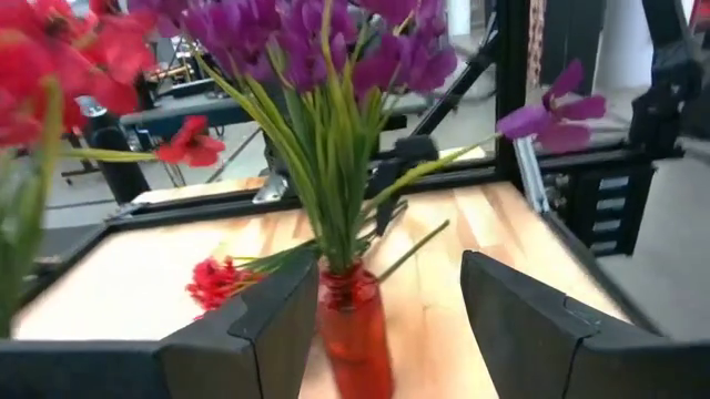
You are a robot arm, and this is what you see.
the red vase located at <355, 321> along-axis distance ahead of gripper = 11.0 cm
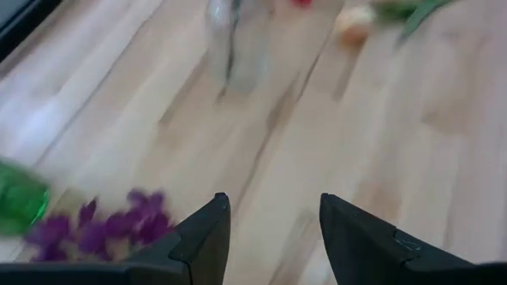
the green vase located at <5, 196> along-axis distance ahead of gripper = 11.3 cm
